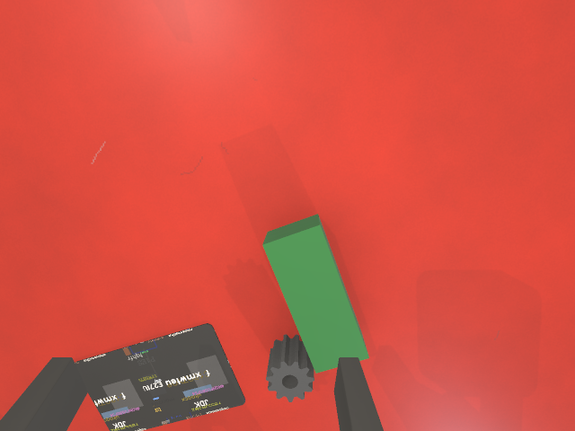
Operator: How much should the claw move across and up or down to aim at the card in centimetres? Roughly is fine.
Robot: Left by 4 centimetres, then down by 7 centimetres
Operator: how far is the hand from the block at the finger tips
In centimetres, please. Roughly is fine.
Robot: Roughly 6 centimetres
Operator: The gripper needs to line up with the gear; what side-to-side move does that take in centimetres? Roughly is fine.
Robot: Right by 3 centimetres
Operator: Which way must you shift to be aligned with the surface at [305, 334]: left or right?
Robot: Right
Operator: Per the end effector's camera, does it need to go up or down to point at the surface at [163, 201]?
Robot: Up
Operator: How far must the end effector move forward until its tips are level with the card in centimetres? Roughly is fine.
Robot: Roughly 5 centimetres
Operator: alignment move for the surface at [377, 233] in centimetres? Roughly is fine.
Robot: Right by 7 centimetres, then up by 1 centimetre
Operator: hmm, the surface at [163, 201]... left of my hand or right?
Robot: Left
